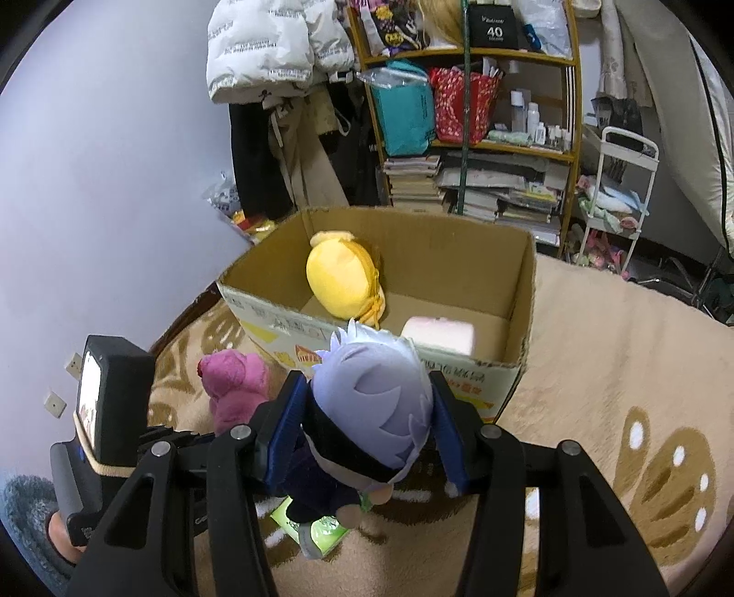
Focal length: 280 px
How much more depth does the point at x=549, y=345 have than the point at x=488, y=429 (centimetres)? 17 cm.
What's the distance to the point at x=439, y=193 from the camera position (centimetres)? 93 cm.
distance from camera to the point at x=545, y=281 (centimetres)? 31 cm.
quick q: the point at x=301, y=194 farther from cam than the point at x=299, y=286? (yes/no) Yes.
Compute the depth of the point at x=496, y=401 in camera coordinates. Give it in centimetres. 15 cm.
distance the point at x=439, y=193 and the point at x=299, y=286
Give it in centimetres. 79 cm.
